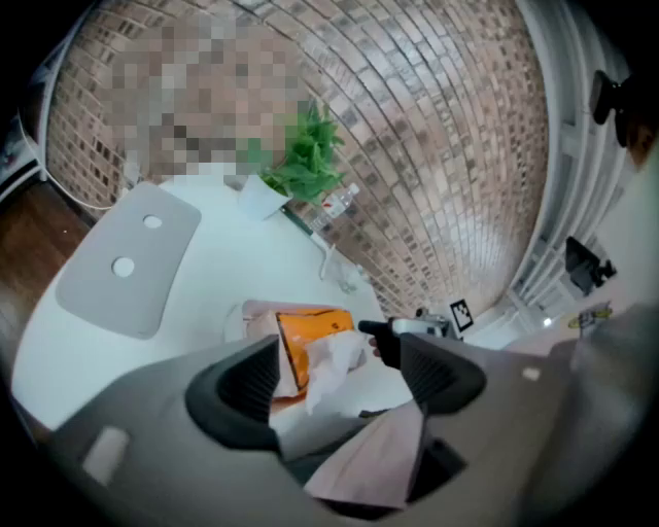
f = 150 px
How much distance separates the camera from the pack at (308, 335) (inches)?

6.2 in

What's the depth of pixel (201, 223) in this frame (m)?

0.199 m

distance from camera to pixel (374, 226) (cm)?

58.0 cm

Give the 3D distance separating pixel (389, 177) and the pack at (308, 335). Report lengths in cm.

50.8 cm

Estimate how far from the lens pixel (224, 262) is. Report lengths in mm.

205 mm

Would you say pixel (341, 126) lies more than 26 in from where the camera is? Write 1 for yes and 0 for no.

0

